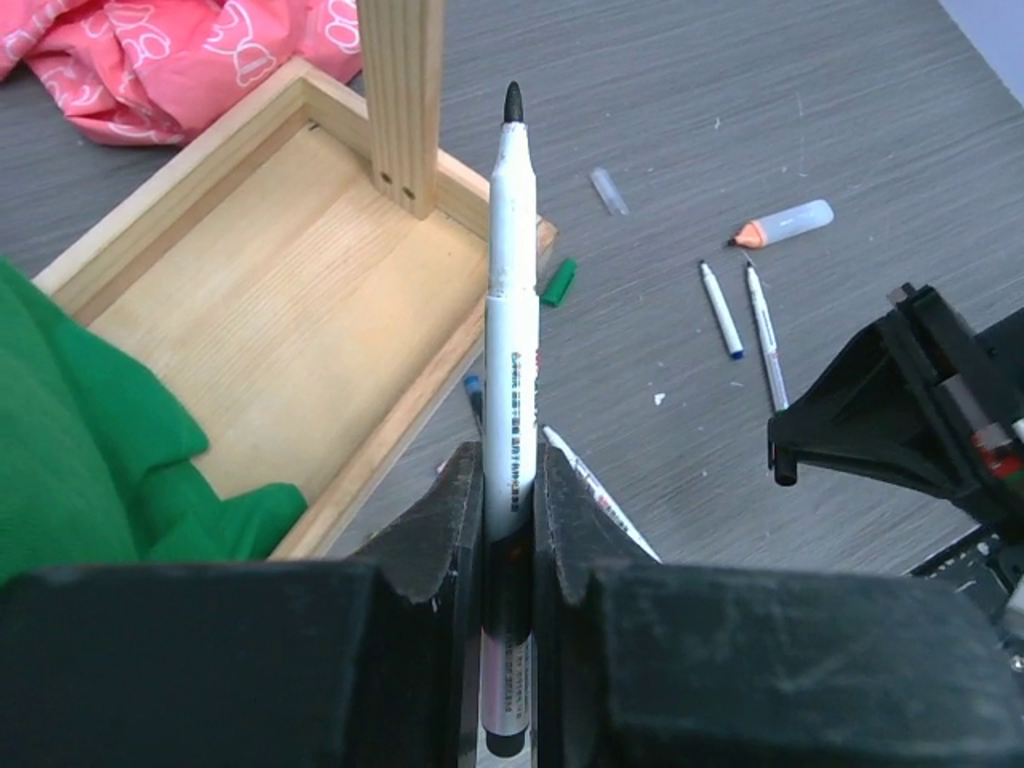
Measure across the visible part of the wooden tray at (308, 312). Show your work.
Actual size ≈ 24.8 cm
Edges: (188, 406), (465, 166)
Size in the image = √((465 − 188)² + (406 − 166)²) = 367 px
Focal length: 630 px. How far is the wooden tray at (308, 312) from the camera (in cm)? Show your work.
Distance from the camera = focal length × actual size / size in the image = 630 × 24.8 / 367 = 42.6 cm
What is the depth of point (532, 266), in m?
0.11
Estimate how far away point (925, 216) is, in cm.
56.2
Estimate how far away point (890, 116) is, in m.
0.59
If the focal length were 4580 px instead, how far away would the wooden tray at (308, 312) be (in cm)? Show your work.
Distance from the camera = focal length × actual size / size in the image = 4580 × 24.8 / 367 = 309.5 cm
